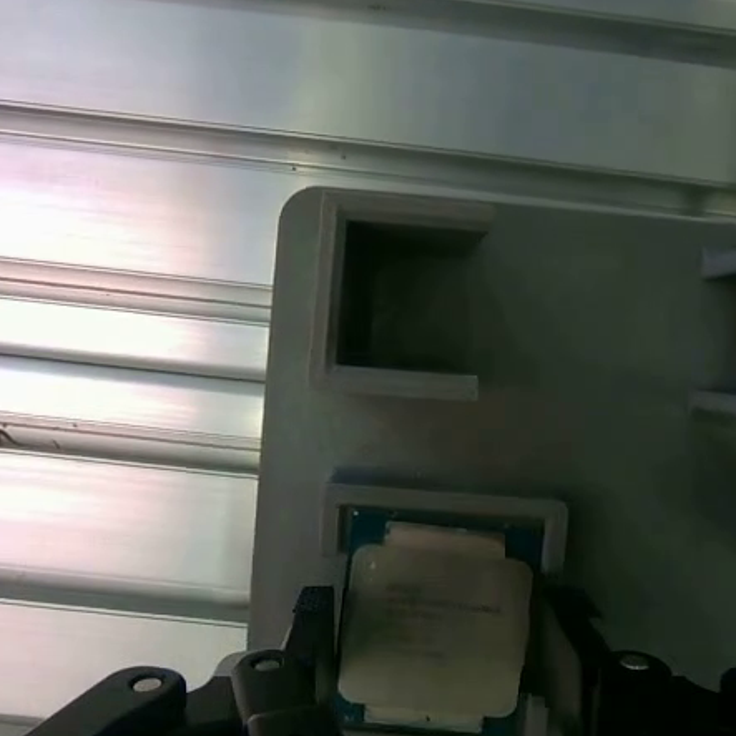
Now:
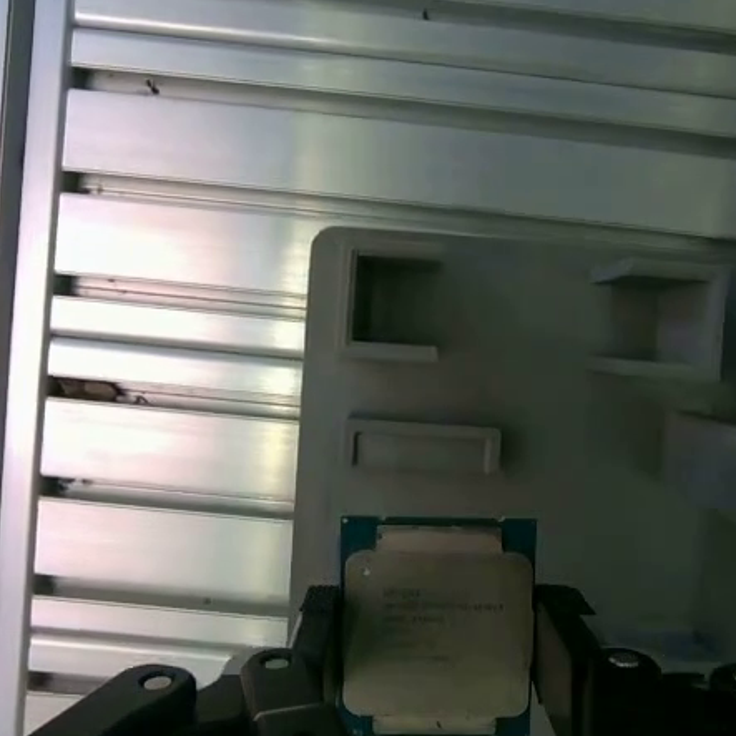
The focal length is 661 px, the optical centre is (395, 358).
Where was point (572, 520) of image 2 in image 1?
[655, 639]
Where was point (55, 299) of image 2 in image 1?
out of view
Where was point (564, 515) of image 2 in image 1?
[643, 632]
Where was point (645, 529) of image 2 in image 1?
out of view
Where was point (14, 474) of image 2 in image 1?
out of view
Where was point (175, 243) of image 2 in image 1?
[54, 204]
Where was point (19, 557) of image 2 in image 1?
out of view
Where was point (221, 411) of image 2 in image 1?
[121, 459]
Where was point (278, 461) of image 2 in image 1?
[205, 537]
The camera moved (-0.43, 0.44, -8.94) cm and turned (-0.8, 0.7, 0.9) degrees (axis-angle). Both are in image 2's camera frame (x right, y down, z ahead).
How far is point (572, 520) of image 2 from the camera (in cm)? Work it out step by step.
Same point in image 1: (655, 639)
Lens distortion: small
Corrected for the turn = (655, 639) rotated by (0.8, -0.7, -0.9) degrees = (649, 623)
Disparity in y = 623 - 520 = 103 px
Pixels from centre = 623 - 358 = 265 px
Depth = (focal length * move down - pixels from centre * move ahead) / disparity = (661 * 0.44 - 265 * (-8.94)) / 103 = (290.84 - (-2369.1)) / 103 = 2659.94 / 103 = 25.8 cm
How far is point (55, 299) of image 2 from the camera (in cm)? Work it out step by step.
Same point in image 1: out of view, so can't triangulate
Depth ≈ 25.4 cm
